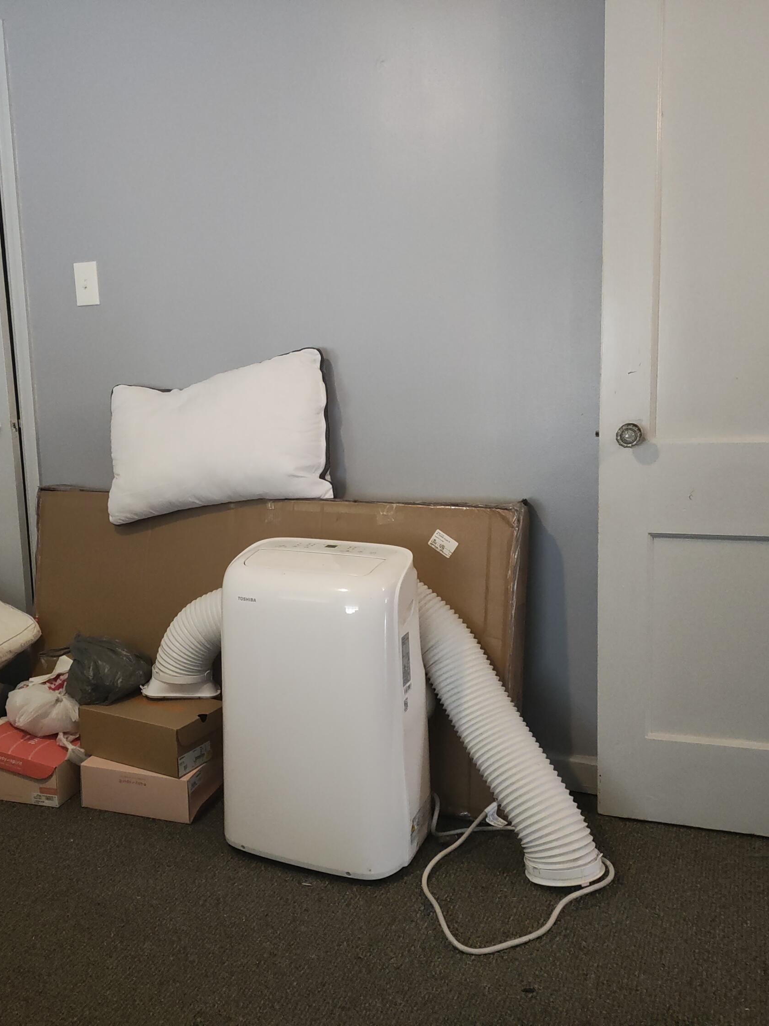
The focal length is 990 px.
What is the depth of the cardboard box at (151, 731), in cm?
251.7
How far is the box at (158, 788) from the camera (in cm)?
249.9
